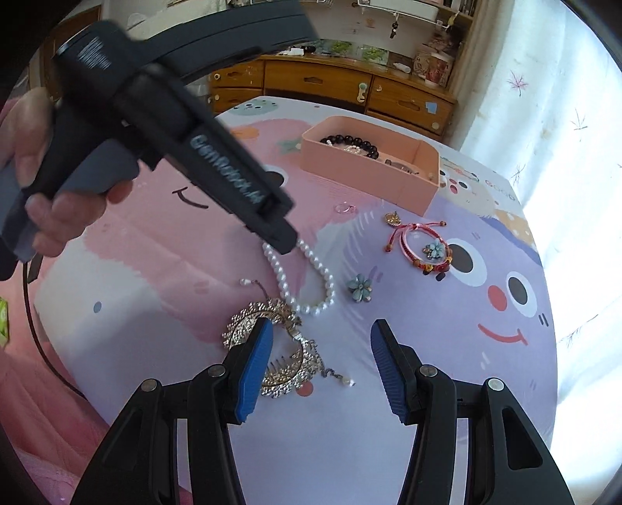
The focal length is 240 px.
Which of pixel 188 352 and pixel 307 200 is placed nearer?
pixel 188 352

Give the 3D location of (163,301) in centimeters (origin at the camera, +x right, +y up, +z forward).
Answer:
(-14.0, -3.1, 17.5)

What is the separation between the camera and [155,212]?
0.23m

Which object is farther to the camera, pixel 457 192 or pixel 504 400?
pixel 457 192

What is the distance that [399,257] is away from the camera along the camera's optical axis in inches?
9.12

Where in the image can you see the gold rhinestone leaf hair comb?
[272, 350]

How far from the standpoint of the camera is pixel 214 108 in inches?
40.12

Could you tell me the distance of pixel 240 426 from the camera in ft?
0.43

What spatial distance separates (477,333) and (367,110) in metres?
0.97

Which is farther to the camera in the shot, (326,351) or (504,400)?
(326,351)

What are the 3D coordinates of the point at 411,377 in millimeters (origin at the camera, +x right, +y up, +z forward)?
(32, -39, 74)

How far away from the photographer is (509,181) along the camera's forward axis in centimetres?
42.7

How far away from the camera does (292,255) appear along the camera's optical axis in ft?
0.71

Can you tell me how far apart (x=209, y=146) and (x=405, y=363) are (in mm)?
105

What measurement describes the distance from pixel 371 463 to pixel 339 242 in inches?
7.83

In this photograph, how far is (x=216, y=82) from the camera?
87.8 cm

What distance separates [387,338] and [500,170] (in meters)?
0.67

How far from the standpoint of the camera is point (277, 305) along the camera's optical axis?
18.5cm
